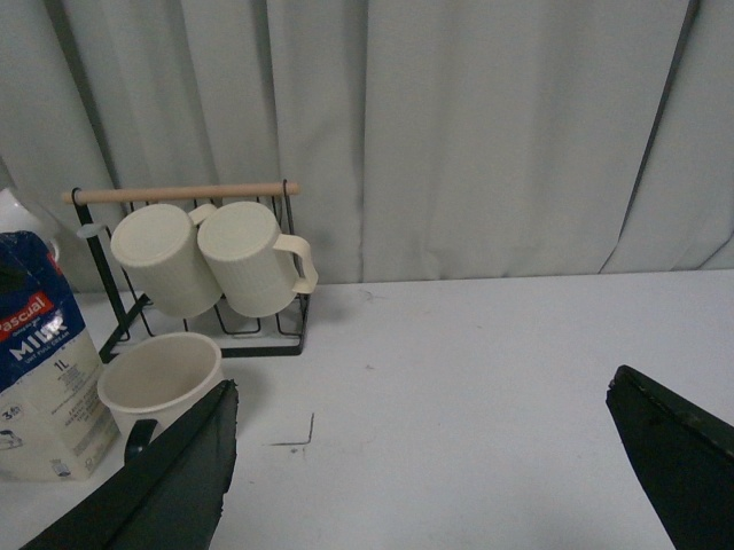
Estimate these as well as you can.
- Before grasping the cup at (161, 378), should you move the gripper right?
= Nope
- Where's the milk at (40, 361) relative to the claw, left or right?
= left
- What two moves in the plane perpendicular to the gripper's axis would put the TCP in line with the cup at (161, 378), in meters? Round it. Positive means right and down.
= (-0.20, 0.22)
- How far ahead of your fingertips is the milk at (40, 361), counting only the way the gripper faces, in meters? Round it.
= 0.18
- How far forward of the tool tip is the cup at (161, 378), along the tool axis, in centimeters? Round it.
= 24
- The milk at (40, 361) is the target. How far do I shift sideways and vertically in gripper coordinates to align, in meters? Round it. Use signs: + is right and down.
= (-0.25, 0.15)
